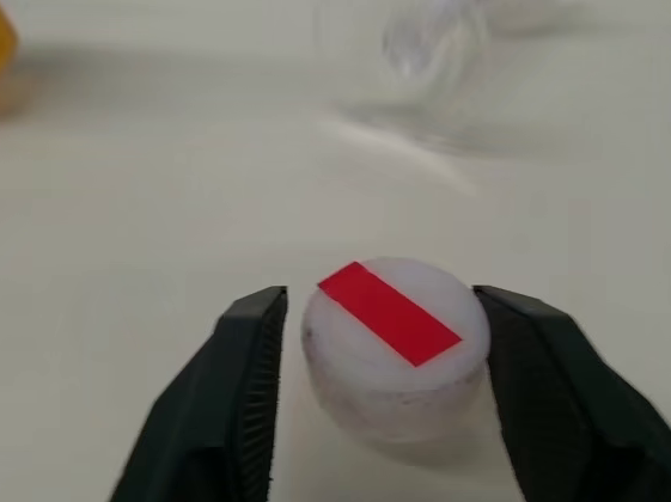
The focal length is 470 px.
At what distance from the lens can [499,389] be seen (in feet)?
0.283

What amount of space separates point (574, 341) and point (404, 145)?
132 millimetres

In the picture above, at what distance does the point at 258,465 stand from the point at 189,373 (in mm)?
17

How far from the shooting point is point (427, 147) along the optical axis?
0.624 feet

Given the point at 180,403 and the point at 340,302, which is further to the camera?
the point at 340,302

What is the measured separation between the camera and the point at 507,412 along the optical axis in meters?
0.082

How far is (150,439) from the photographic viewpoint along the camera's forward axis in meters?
0.061

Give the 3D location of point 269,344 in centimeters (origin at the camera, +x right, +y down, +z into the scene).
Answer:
(-1.1, 1.6, 8.1)

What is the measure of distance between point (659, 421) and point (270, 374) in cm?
5.8

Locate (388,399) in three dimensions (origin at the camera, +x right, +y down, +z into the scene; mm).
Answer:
(9, 25, 79)

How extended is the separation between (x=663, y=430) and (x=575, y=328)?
0.018 metres

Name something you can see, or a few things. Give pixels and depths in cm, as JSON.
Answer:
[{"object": "white cap", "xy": [396, 328], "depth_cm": 8.6}]

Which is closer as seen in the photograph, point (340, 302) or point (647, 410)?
point (647, 410)

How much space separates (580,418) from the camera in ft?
0.206

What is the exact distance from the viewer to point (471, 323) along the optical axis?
8.8 cm

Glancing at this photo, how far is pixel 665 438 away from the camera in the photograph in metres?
0.062

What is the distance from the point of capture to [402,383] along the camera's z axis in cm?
7.9
